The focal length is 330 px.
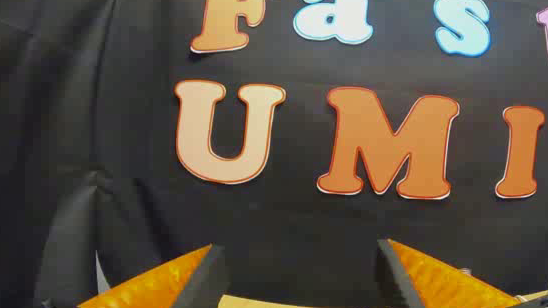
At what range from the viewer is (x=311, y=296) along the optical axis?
821mm

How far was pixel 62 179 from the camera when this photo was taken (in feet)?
2.687

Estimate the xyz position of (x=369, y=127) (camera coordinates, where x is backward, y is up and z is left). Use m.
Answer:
(-0.764, 0.071, -0.236)

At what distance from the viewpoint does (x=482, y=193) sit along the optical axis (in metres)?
0.701

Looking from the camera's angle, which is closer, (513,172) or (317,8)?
(513,172)

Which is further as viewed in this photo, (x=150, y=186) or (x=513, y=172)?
(x=150, y=186)

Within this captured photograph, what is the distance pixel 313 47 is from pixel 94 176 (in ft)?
2.690

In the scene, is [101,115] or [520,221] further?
[101,115]

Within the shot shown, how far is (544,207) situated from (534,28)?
62.6 cm

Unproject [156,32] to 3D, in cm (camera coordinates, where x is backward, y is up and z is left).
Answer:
(-92.4, 43.4, 39.3)

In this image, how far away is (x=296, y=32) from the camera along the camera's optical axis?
2.730 feet

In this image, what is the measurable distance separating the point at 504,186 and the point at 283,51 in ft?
2.445

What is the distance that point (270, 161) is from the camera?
0.830m

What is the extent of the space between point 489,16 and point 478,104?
1.084 feet

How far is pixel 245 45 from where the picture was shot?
86.1 cm

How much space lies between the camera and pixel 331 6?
81.4cm

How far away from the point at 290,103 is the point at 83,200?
0.729 meters

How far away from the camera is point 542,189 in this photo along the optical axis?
26.11 inches

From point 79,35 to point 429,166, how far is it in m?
1.103

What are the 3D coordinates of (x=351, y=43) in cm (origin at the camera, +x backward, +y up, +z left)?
(-79.8, 33.7, -20.9)

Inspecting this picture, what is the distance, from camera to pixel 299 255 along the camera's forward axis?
0.818 m
